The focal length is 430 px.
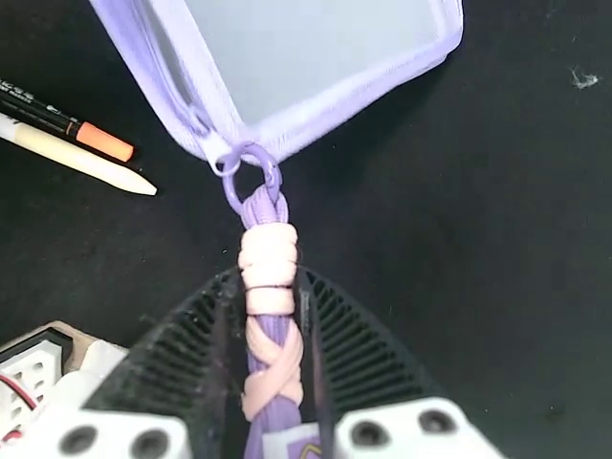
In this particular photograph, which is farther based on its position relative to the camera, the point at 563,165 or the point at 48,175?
the point at 563,165

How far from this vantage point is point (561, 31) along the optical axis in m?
0.294

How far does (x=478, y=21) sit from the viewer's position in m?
0.275

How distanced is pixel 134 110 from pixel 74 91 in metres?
0.029

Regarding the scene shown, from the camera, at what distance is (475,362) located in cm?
29.9

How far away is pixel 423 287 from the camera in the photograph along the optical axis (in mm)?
281

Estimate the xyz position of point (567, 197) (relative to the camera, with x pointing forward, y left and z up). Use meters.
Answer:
(0.307, -0.180, 0.023)

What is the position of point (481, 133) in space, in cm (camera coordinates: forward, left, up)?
(28.3, -10.9, 6.3)

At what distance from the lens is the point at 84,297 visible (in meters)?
0.226

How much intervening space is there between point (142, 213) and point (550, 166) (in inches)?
10.52

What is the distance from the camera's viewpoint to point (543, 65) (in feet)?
0.957

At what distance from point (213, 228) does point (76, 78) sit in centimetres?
10.0

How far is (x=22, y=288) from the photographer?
21.7cm

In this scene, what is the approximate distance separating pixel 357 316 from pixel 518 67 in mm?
253

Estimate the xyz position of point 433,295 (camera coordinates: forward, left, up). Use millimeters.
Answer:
(284, -79, -44)

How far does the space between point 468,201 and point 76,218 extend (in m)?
0.233

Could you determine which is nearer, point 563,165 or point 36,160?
point 36,160

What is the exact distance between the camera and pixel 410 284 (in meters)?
0.279

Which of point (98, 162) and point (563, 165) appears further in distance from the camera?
point (563, 165)

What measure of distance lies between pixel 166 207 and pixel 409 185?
14.6 centimetres

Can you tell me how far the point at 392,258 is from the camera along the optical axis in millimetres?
273
